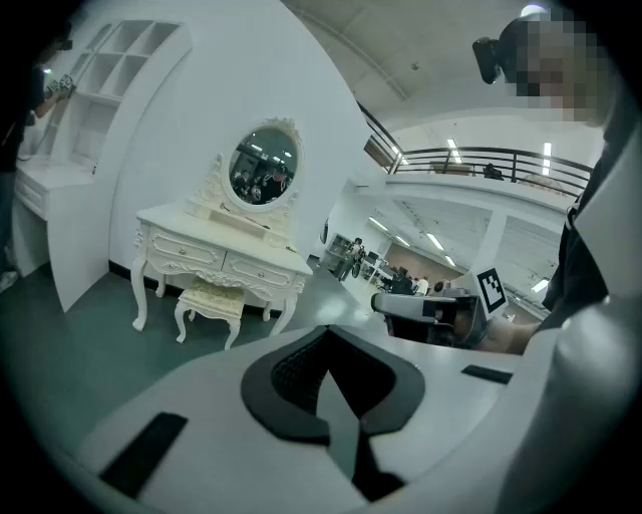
**Question:** The stool seen at (211,304) and the spot at (388,143): which of them is farther from the lens? Answer in a sentence.
**Answer:** In this photo, of the stool seen at (211,304) and the spot at (388,143), the more distant one is the spot at (388,143).

**Question:** The spot at (342,269) and the table seen at (226,251): which of them is farther from the lens? Answer in a sentence.
**Answer:** In this photo, of the spot at (342,269) and the table seen at (226,251), the more distant one is the spot at (342,269).

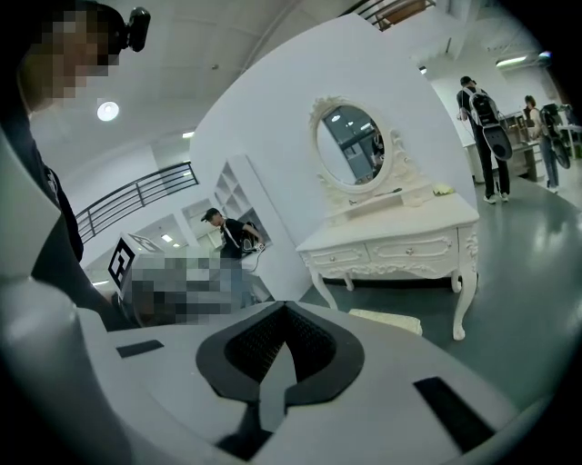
**Question:** The spot at (286,106) and the stool seen at (387,320): which of them is farther from the lens? Answer in a sentence.
**Answer:** In this photo, of the spot at (286,106) and the stool seen at (387,320), the more distant one is the spot at (286,106).

**Question:** The spot at (203,196) and the table seen at (391,236): which of them is farther from the lens? Answer in a sentence.
**Answer:** In this photo, of the spot at (203,196) and the table seen at (391,236), the more distant one is the spot at (203,196).

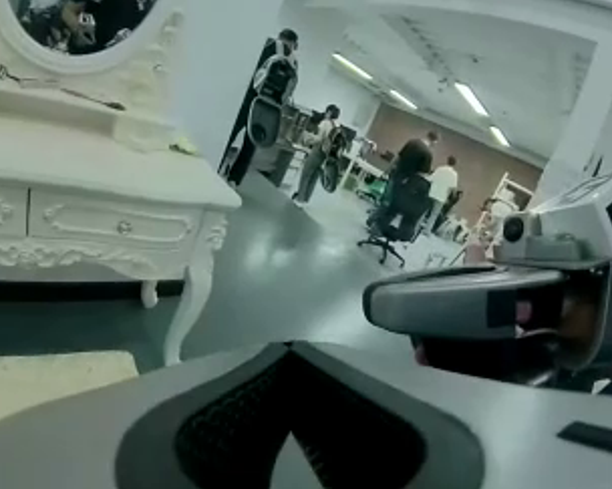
**Question:** The stool seen at (43,385) and the spot at (540,89): which of them is farther from the lens? Answer in a sentence.
**Answer:** In this photo, of the stool seen at (43,385) and the spot at (540,89), the more distant one is the spot at (540,89).

**Question:** The spot at (321,137) and the spot at (254,240): which of them is farther from the lens? Answer in a sentence.
**Answer:** In this photo, of the spot at (321,137) and the spot at (254,240), the more distant one is the spot at (321,137).

